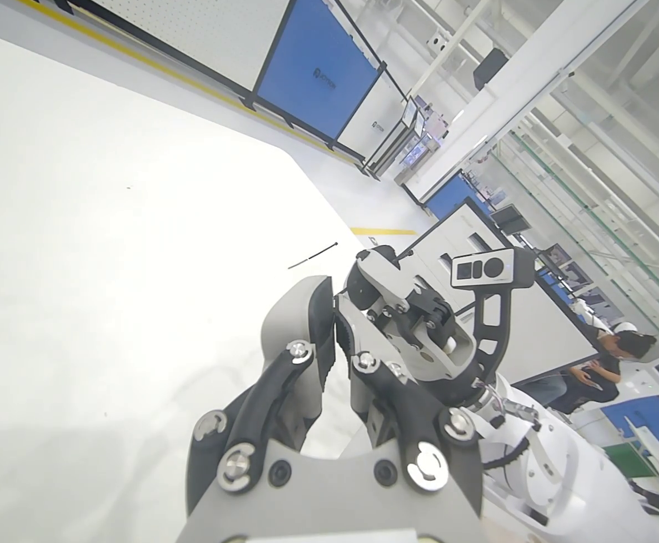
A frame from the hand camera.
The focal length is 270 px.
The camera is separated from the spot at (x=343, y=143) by 3301 mm.
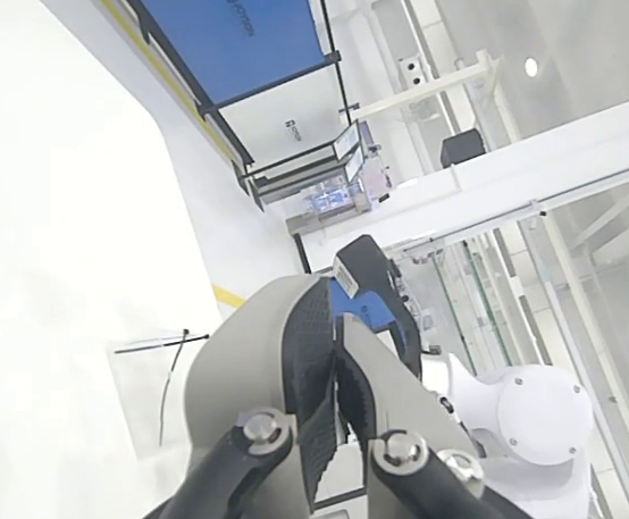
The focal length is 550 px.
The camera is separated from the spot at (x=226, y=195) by 3304 mm.
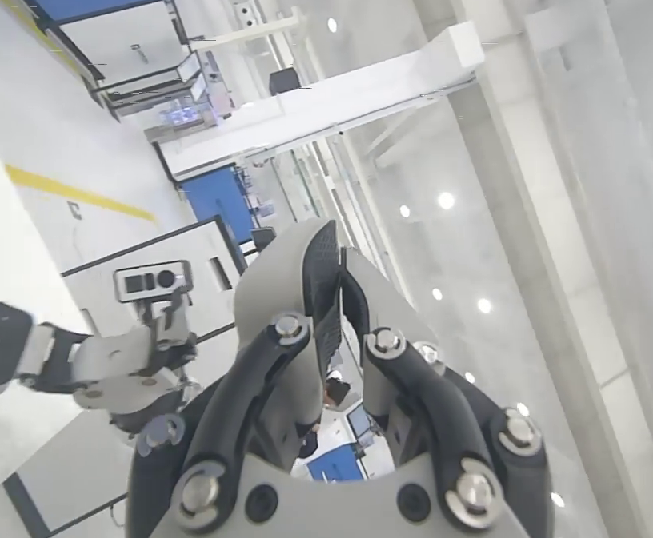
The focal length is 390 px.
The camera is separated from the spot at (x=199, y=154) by 4080 mm.
